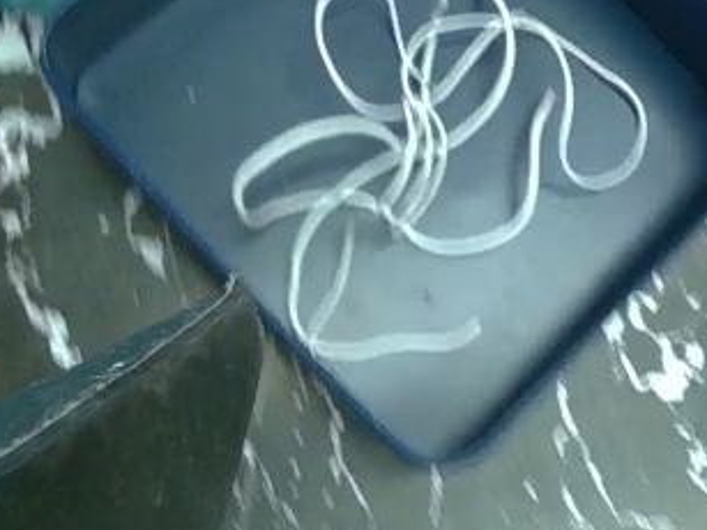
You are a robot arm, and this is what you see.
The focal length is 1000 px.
<question>Compute the norm of the vector from the spot at pixel (553, 321) to the spot at pixel (24, 17).
A. 5.2 inches
B. 8.3 inches</question>
<answer>B.</answer>
<question>How far off is the spot at pixel (553, 321) from whoever took this picture?
A. 14.1 inches
B. 8.3 inches</question>
<answer>A.</answer>
<question>distance from camera to the spot at pixel (139, 441)?
A. 4.5 inches
B. 6.5 inches</question>
<answer>A.</answer>
<question>What's the camera's distance to the spot at pixel (546, 409)?
A. 14.0 inches
B. 8.1 inches
C. 42.1 inches
D. 24.3 inches</question>
<answer>A.</answer>
<question>Measure the straight-line distance from the spot at pixel (546, 409) to the spot at pixel (139, 441).
A. 10.3 inches
B. 20.4 inches</question>
<answer>A.</answer>
